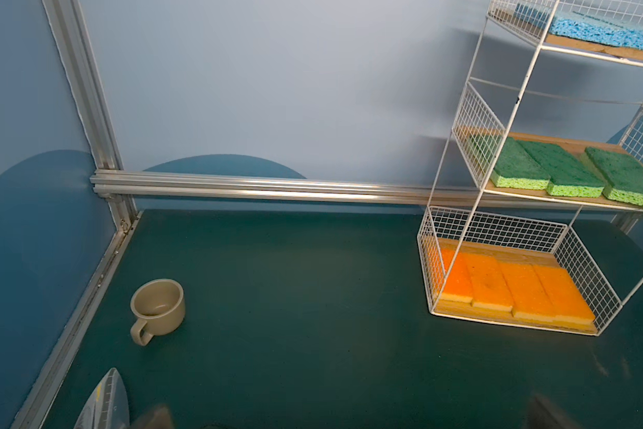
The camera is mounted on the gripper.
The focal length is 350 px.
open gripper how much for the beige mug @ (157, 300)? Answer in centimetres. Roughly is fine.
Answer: 6 centimetres
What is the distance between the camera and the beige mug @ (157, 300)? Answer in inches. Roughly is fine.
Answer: 19 inches
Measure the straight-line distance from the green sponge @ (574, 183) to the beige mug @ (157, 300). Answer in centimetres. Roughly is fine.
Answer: 57 centimetres
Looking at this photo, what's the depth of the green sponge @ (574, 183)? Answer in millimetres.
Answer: 434 millimetres
